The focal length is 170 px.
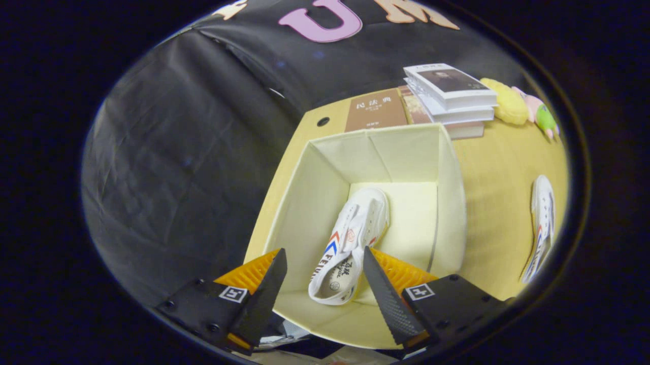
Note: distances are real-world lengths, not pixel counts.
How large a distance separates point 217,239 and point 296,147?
0.55 meters

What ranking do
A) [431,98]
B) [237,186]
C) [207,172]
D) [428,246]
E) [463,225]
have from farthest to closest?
[237,186], [207,172], [431,98], [428,246], [463,225]

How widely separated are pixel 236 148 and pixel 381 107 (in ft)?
1.96

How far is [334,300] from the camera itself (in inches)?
6.56

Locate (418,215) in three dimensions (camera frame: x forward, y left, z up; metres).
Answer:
(0.260, -0.158, -0.054)

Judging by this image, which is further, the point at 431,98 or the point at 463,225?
the point at 431,98

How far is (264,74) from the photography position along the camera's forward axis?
0.59 meters

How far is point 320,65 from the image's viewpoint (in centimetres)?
54.6

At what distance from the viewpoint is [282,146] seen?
804mm

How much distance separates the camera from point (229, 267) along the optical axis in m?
0.58

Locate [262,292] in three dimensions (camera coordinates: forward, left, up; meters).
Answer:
(0.071, 0.038, -0.068)

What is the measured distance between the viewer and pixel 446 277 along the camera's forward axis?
6.4 cm

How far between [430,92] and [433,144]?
0.26 metres

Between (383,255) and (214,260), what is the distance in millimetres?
736

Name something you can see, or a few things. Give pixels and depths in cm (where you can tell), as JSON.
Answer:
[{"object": "yellow table", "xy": [497, 203]}, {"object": "storage box", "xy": [304, 203], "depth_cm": 24.9}, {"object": "brown book", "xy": [375, 111], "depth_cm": 42.3}]

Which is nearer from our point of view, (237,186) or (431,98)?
(431,98)

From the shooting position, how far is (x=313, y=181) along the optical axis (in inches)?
10.45

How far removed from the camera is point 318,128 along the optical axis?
60.9cm
